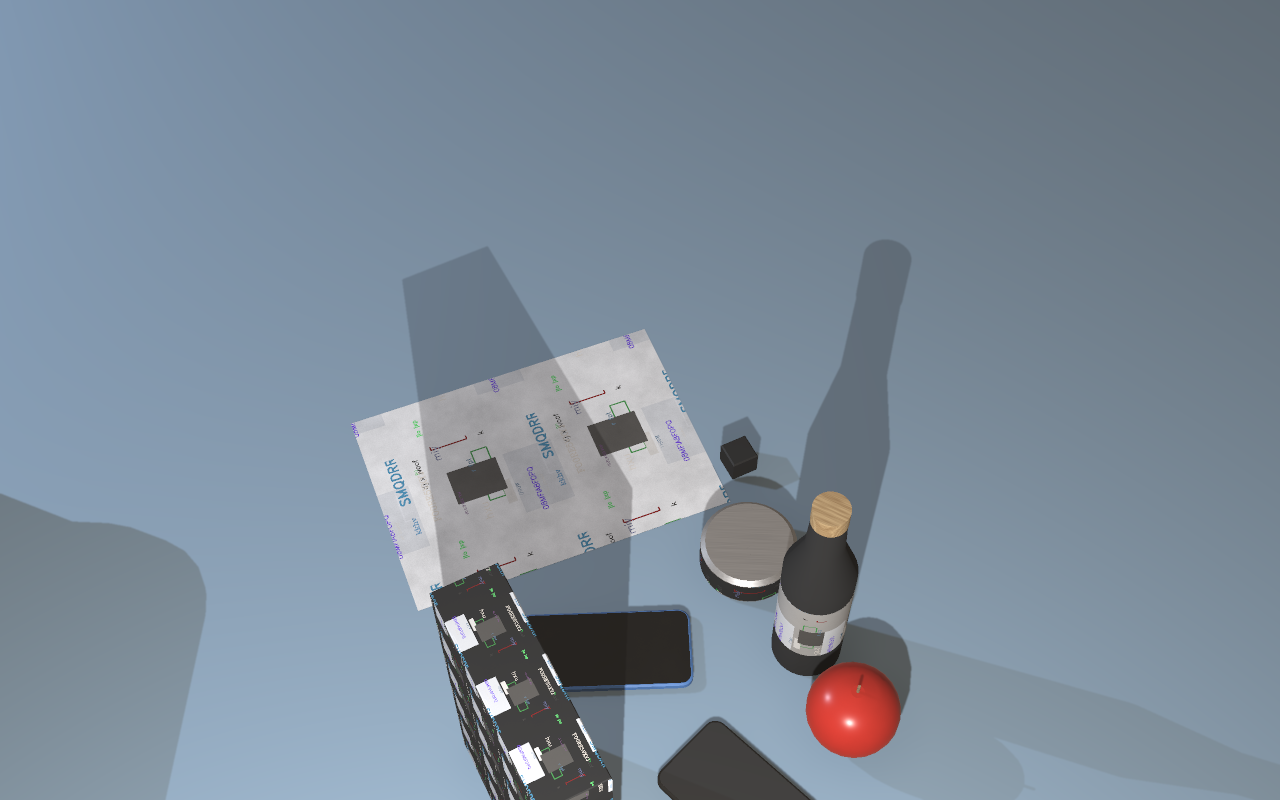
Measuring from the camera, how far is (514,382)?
1.561 meters

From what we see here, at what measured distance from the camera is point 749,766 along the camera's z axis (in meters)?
1.338

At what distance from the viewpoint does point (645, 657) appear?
54.82 inches

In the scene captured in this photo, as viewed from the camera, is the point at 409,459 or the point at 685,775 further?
the point at 409,459

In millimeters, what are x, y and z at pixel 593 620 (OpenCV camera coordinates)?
(-40, 190, 1412)

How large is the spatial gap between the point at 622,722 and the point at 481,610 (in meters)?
0.290

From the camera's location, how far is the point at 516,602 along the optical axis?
1127mm

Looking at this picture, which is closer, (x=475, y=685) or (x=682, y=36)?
(x=475, y=685)

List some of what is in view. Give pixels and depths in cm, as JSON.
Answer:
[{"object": "block", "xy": [738, 457], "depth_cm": 148.5}, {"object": "phone", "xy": [618, 649], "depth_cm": 139.7}]

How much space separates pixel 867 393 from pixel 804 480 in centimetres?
11.6

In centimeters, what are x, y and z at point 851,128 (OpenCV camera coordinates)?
(22.6, -29.0, 174.5)

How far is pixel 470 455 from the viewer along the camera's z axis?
1.515 metres

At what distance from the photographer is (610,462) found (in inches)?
59.49

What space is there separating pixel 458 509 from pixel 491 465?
2.14 inches

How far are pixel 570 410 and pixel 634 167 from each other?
1.023 feet

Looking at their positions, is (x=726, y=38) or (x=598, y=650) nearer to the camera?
(x=598, y=650)

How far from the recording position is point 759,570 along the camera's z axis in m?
1.409

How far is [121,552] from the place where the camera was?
4.787 ft
